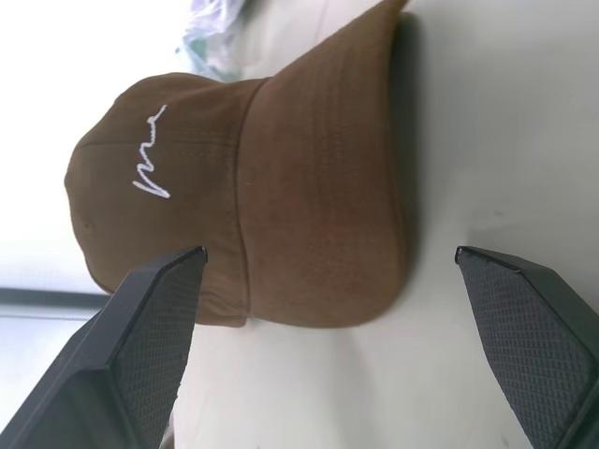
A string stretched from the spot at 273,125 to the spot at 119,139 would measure 8.9 centimetres.
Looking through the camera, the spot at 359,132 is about 11.6 centimetres away.
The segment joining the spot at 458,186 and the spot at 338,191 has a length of 3.7 centimetres.
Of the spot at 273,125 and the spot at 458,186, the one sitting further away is the spot at 273,125.
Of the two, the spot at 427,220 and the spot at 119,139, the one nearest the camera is the spot at 427,220.
